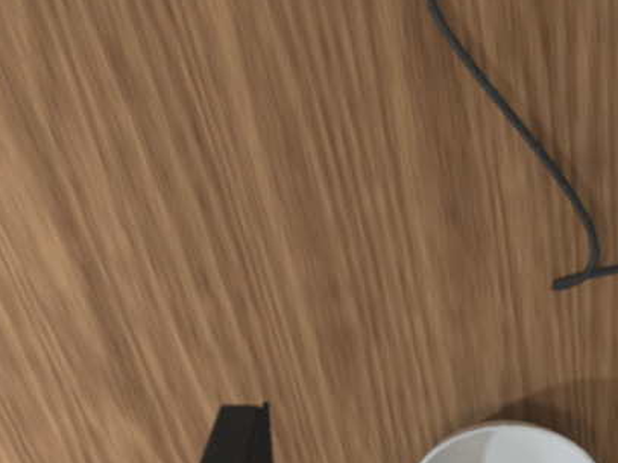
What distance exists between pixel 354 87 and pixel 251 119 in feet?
0.21

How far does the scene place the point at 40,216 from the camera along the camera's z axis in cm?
45.0

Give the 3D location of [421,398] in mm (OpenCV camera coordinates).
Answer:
(79, 117, 474)

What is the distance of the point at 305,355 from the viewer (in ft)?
1.54

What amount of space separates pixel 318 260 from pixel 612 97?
20.1 centimetres

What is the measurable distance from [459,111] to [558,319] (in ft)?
0.51

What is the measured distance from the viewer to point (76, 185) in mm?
438

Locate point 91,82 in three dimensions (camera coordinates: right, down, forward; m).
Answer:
(-0.124, -0.085, 0.409)

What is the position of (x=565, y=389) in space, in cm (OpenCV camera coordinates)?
(17.7, 10.9, 45.6)

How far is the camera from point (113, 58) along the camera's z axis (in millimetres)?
402

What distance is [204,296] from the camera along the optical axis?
46.0cm

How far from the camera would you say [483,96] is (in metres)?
0.38

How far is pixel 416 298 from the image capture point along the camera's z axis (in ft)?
1.45

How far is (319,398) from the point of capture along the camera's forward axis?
0.48 meters

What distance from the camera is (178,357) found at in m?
0.48
